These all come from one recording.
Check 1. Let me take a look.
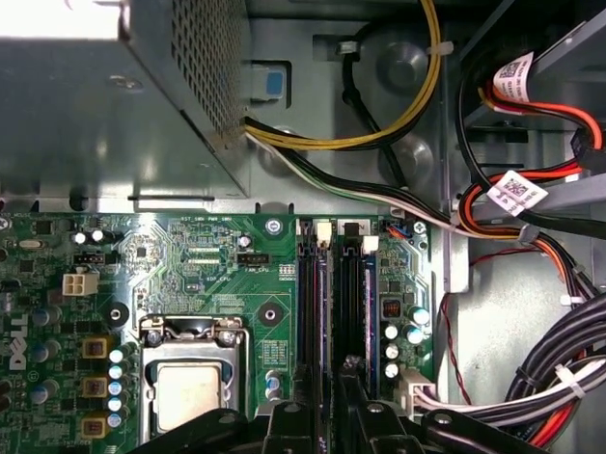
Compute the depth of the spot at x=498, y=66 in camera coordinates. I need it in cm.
Estimated at 14.6 cm.

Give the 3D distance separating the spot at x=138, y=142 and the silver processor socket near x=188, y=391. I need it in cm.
Best guess: 12.8 cm.

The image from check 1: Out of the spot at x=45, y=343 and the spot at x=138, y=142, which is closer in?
The spot at x=138, y=142 is nearer the lens.

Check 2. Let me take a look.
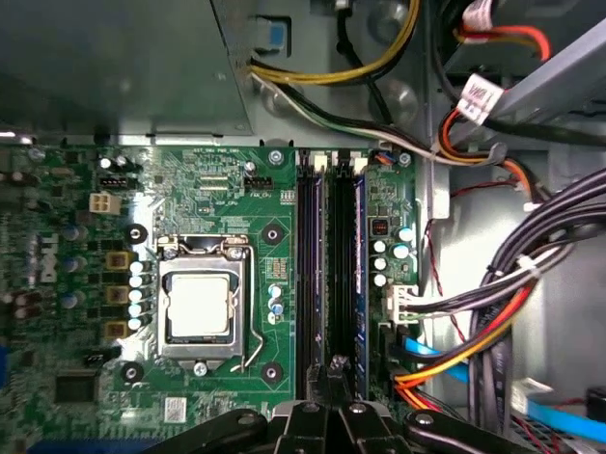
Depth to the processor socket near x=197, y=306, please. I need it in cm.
Estimated at 20.2 cm.

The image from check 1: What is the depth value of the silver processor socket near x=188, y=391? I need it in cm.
It's about 17.8 cm away.

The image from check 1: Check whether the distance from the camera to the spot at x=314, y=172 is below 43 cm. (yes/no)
yes

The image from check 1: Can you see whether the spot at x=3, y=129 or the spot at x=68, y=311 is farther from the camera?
That would be the spot at x=68, y=311.

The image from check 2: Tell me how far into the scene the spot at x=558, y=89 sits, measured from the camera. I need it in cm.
The spot at x=558, y=89 sits about 12.7 cm away.

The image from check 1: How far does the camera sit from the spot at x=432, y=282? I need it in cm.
19.9 cm from the camera.

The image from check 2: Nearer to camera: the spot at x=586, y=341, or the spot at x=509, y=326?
It looks like the spot at x=509, y=326 is nearer.

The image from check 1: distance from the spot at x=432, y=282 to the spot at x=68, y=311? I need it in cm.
The distance is about 18.4 cm.

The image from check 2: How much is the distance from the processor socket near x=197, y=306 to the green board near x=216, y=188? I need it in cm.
~6.5 cm

